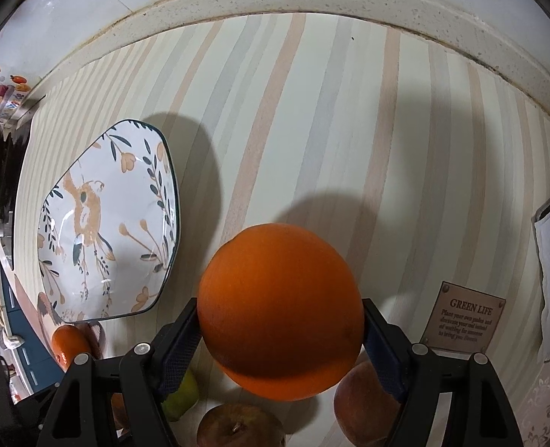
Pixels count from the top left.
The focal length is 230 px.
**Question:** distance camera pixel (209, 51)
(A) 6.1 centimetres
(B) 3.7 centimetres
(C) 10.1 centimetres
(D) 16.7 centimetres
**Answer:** D

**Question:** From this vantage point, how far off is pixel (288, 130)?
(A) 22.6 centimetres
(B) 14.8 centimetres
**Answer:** B

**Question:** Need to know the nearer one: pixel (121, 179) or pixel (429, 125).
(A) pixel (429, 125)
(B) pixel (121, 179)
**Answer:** A

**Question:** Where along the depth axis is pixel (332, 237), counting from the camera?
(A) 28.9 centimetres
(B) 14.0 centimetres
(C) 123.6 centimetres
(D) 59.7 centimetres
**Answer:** B

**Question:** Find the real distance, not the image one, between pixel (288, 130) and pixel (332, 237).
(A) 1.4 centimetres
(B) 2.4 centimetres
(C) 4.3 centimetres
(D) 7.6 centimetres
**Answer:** D

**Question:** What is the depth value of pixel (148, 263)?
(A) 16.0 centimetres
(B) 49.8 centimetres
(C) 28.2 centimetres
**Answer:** A

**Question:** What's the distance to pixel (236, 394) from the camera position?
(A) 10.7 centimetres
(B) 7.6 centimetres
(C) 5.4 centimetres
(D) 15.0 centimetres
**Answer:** D

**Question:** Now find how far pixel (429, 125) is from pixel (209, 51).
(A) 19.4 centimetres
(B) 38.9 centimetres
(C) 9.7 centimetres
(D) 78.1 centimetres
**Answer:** A

